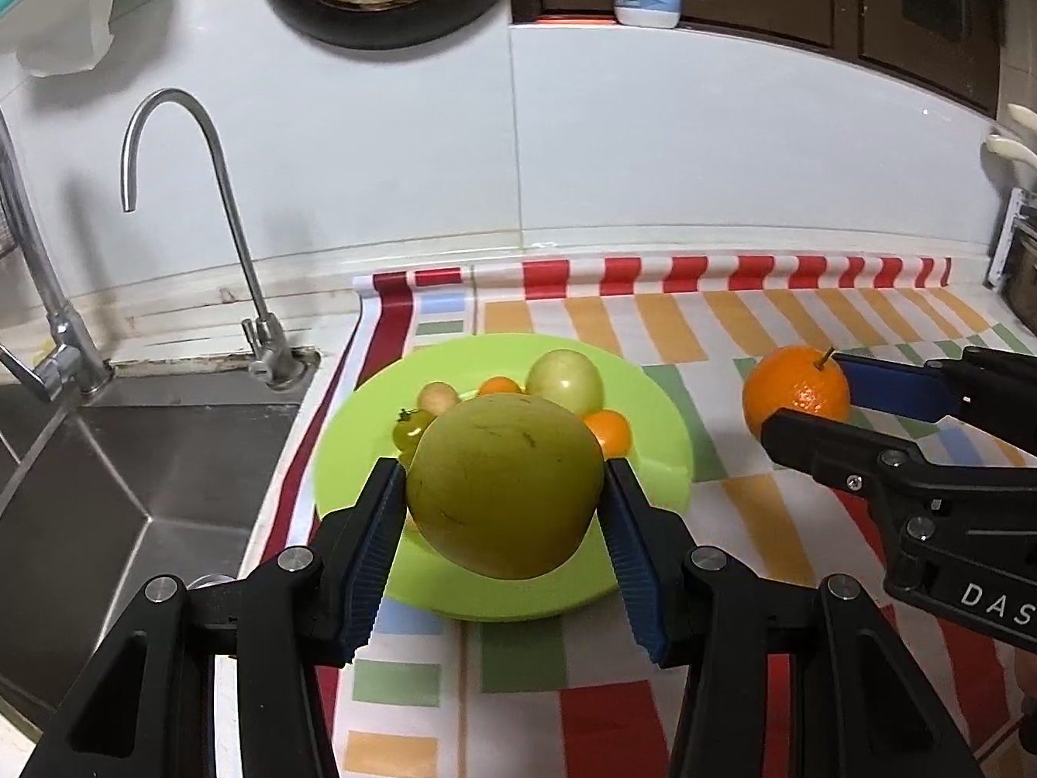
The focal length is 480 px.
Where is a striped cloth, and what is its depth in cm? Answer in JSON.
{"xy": [538, 724], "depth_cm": 15.4}
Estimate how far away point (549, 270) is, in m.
0.418
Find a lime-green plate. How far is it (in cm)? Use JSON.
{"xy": [426, 580], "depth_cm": 20.2}
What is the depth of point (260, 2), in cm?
28.8
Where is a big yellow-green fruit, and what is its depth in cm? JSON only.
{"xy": [504, 479], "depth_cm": 10.0}
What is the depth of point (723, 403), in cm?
30.9
